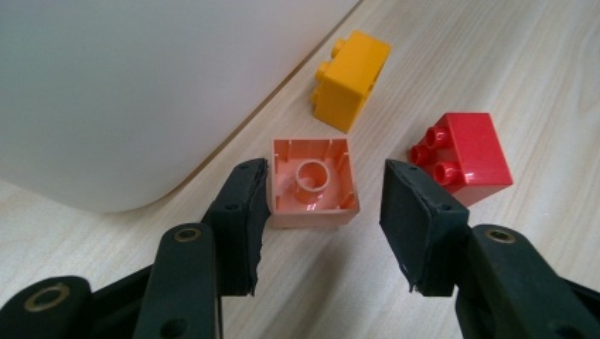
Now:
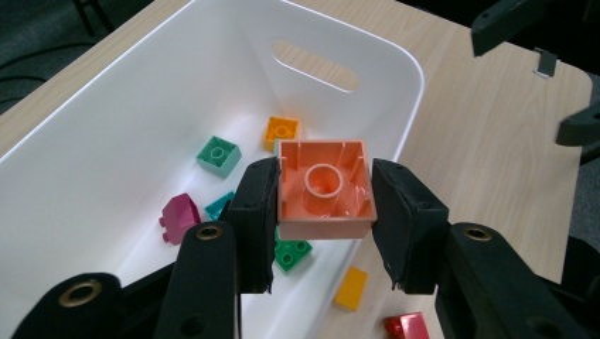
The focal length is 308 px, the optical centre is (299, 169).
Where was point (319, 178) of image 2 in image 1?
moved
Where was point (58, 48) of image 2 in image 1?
out of view
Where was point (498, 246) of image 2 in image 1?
on the gripper
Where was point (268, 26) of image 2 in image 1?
out of view
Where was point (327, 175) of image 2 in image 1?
moved
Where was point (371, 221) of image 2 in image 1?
on the gripper
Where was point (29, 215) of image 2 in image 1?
out of view
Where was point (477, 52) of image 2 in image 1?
moved
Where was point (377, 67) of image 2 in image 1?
out of view
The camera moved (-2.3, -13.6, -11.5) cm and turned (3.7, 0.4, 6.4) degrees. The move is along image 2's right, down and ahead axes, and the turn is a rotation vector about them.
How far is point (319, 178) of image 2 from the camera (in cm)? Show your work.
In image 1: it moved, so can't triangulate
Estimated depth ≈ 9.8 cm
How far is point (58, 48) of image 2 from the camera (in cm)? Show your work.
In image 1: out of view, so can't triangulate
Estimated depth ≈ 125.8 cm
